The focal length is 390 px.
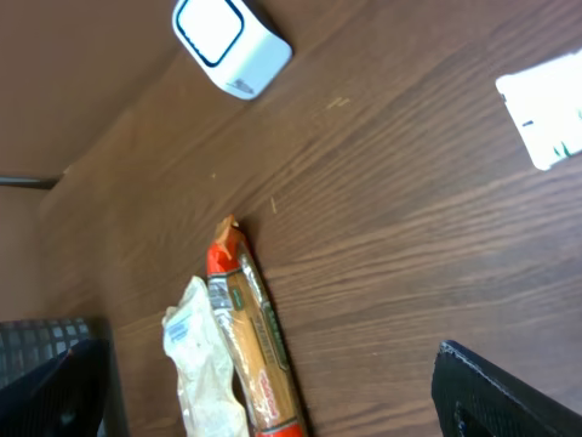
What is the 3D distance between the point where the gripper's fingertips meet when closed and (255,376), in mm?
365

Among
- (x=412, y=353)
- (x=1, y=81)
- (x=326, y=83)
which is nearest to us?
(x=412, y=353)

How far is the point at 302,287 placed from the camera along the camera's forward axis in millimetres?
454

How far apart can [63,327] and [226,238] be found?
42.3cm

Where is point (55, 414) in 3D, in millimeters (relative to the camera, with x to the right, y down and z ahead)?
(-44, 37, 71)

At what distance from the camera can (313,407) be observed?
0.443 m

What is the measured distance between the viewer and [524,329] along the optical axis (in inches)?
12.54

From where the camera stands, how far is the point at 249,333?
44.5 centimetres

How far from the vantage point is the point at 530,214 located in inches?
12.47

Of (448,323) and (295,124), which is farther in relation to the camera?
(295,124)

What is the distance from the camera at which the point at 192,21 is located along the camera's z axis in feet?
1.480

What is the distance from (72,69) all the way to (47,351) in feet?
1.518

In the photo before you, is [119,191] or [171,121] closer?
[171,121]

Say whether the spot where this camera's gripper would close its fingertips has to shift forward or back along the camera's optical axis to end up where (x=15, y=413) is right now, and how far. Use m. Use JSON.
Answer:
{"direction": "back", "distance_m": 0.035}

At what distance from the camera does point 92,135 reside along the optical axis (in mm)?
789

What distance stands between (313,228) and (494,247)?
0.182m

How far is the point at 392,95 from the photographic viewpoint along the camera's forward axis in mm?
389

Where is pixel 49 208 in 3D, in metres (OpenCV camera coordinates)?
(-0.600, -0.026, 0.937)

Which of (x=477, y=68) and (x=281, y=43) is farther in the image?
(x=281, y=43)

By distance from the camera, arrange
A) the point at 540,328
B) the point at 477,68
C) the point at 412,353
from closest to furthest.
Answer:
the point at 540,328, the point at 477,68, the point at 412,353

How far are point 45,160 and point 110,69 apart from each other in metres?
0.371

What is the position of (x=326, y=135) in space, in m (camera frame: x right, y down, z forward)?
(0.039, -0.091, 0.435)

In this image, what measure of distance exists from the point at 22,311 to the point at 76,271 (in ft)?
0.770

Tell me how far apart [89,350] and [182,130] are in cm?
55.3

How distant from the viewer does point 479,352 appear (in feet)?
1.111

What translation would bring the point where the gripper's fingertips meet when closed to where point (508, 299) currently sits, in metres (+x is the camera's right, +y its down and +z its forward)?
(0.181, 0.031, 0.231)

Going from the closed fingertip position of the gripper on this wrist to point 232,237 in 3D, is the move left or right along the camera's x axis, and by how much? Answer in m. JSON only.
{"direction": "left", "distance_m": 0.063}
